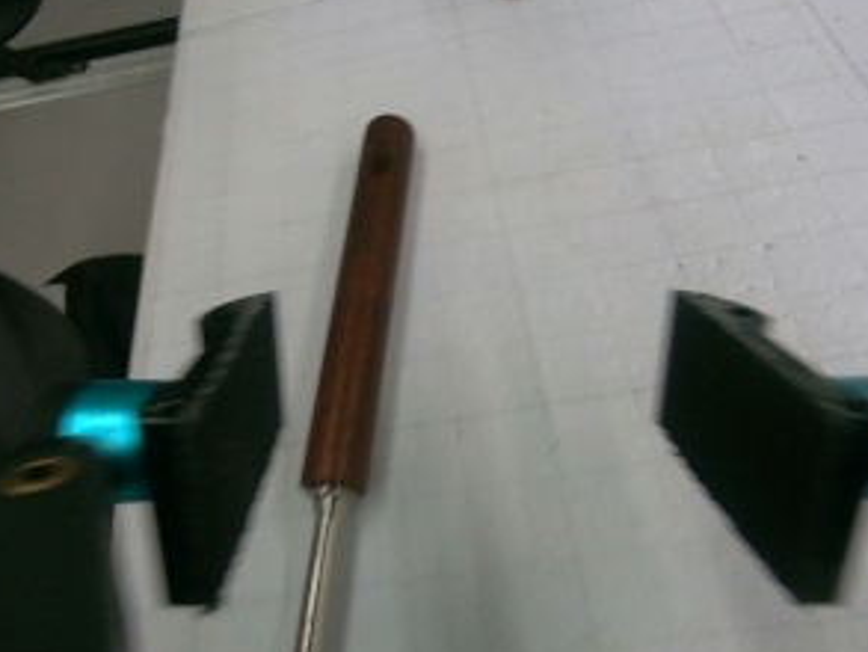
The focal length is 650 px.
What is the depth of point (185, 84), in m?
0.27
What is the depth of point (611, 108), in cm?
22.2
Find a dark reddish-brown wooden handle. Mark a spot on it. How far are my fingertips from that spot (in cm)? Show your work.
Where the fingertips would meet: pixel (456, 351), depth ≈ 11.2 cm
Dark reddish-brown wooden handle: pixel (362, 306), depth ≈ 18.2 cm
Ahead = object depth - fingertip depth = 18.2 - 11.2 = 7.0 cm
Right of the fingertips ≈ -2.1 cm
Down from the fingertips ≈ -0.8 cm
Total distance = √(ahead² + right² + down²) = √(7.0² + (-2.1)² + (-0.8)²) = 7.4 cm
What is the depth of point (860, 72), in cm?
21.3
